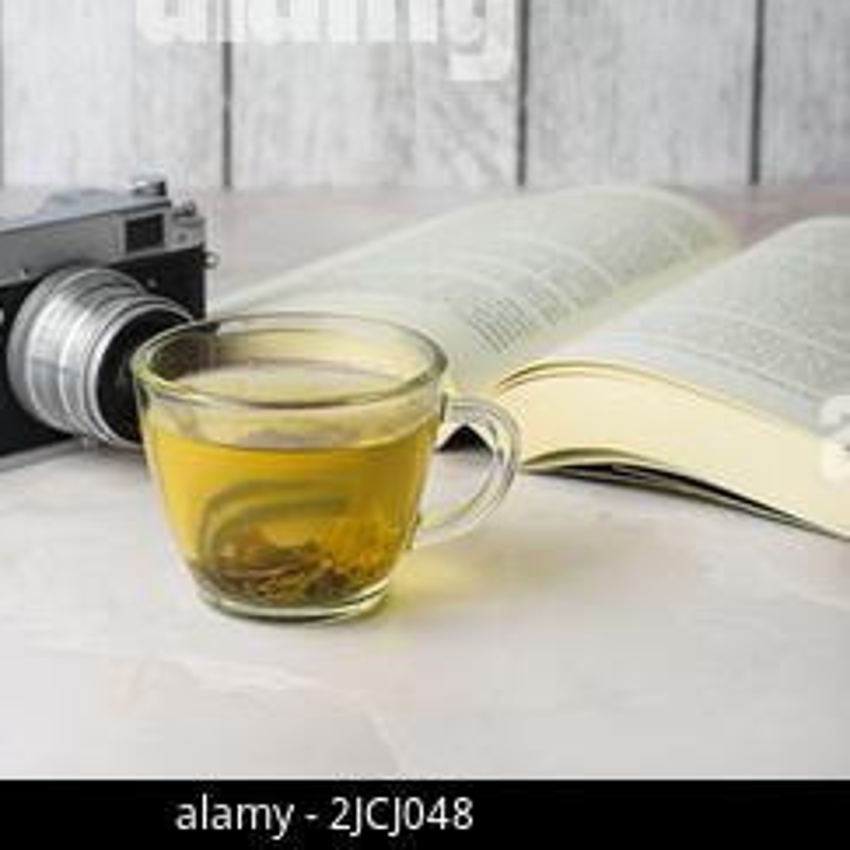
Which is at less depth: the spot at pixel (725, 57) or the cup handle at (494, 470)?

The cup handle at (494, 470) is closer.

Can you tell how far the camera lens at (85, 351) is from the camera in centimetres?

102.9 centimeters, roughly.

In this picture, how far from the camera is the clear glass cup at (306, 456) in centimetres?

The camera is 92.8 centimeters from the clear glass cup at (306, 456).

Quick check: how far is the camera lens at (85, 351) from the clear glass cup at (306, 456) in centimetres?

Roughly 12.3 centimeters.

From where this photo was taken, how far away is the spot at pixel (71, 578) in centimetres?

The spot at pixel (71, 578) sits about 99.1 centimeters away.

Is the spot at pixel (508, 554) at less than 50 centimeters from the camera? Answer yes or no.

no

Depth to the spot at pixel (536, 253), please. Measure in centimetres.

119.6 centimeters from the camera.

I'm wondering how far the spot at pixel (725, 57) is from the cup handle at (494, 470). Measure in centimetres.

That's roughly 59.5 centimeters.

